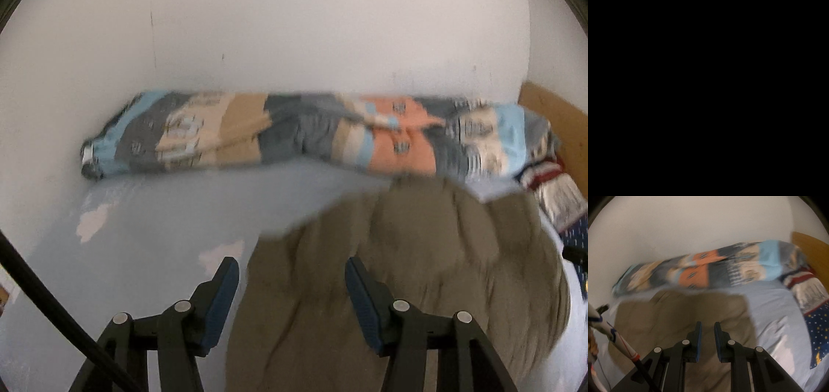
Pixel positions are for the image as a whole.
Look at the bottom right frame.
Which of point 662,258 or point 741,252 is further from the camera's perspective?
point 662,258

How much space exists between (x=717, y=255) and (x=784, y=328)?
0.520m

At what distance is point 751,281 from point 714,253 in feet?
0.956

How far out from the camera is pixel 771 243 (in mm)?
351

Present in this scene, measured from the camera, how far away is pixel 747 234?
25.47 inches

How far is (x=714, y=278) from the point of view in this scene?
0.448 meters

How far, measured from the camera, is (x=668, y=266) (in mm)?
524

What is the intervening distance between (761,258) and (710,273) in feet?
0.955

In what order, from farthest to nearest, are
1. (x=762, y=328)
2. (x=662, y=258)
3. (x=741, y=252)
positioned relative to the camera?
(x=662, y=258) > (x=741, y=252) > (x=762, y=328)

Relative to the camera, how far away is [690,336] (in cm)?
8.4

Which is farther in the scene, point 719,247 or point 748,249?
point 719,247

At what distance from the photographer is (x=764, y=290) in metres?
0.410

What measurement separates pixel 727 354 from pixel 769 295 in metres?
0.432

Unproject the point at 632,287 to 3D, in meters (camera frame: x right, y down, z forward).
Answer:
(-0.613, -0.099, 0.574)

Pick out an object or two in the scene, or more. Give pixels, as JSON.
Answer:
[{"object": "orange-brown headboard", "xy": [810, 247]}, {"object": "garment", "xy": [681, 316]}]

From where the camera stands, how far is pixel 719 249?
560 mm

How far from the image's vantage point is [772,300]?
0.354 metres

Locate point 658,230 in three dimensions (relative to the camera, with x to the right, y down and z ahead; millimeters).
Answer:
(-518, -744, 684)
